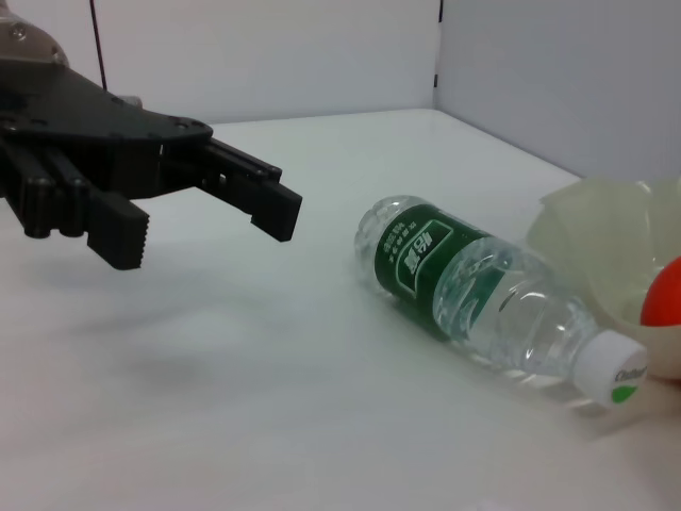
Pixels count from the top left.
The physical width of the white cap @ (x=611, y=366) comes out to 0.03 m.
From the lens, the white cap @ (x=611, y=366) is about 0.28 m away.
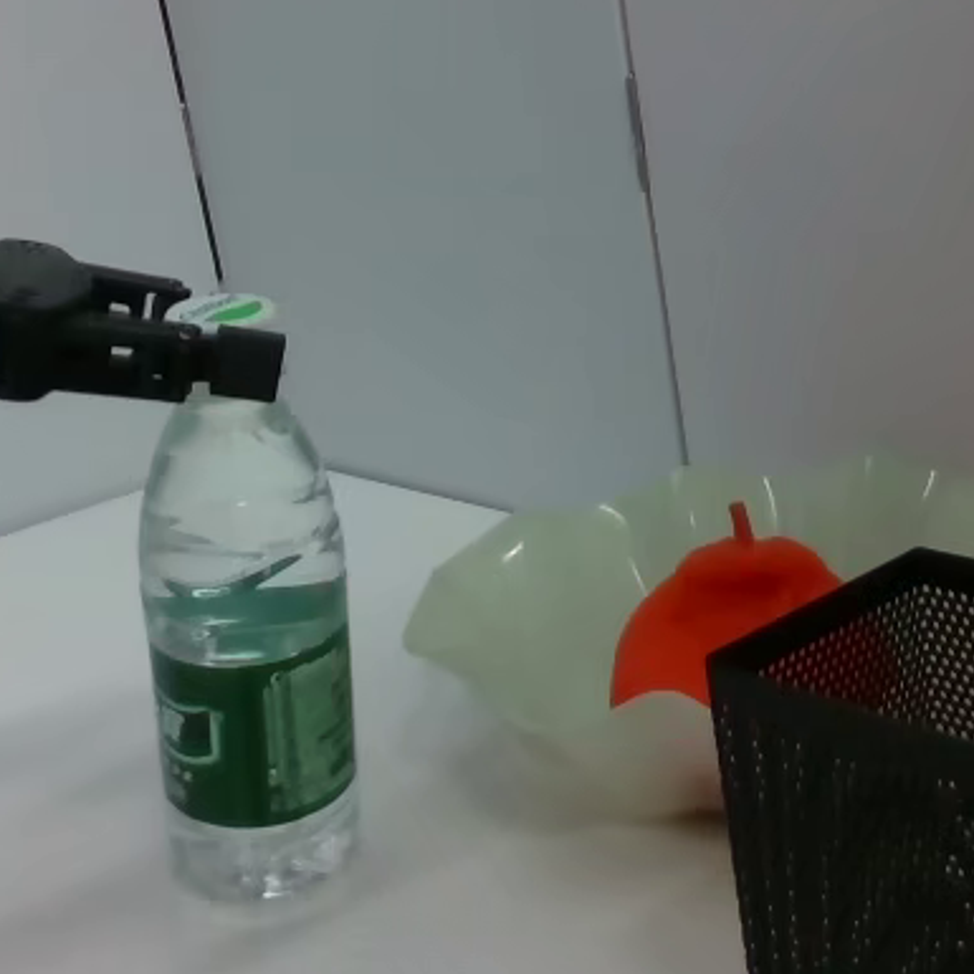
From the lens, the bottle @ (x=246, y=608) is about 0.42 m away.
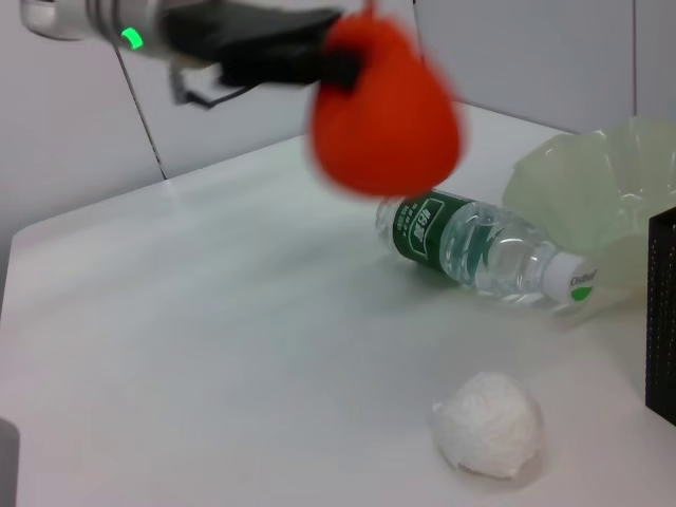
From the lens, the white cap @ (x=568, y=277) is about 0.39 m away.
